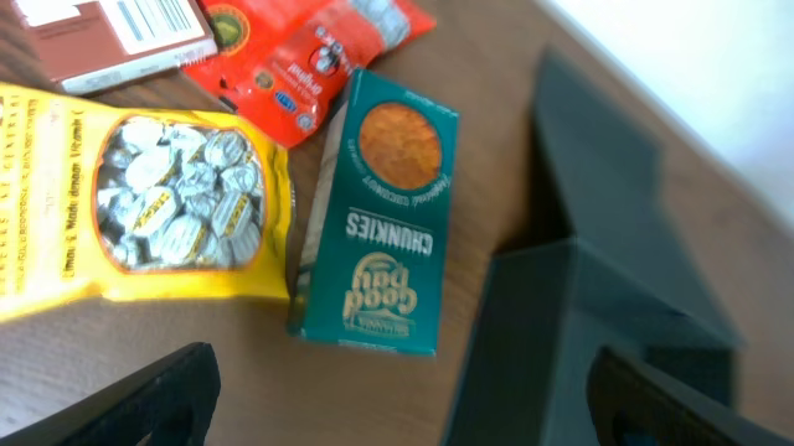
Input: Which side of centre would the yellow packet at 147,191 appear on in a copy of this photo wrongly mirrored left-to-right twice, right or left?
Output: left
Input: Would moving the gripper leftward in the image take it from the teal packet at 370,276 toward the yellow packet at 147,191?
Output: yes
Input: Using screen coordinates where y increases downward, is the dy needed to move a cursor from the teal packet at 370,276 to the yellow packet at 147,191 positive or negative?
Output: negative
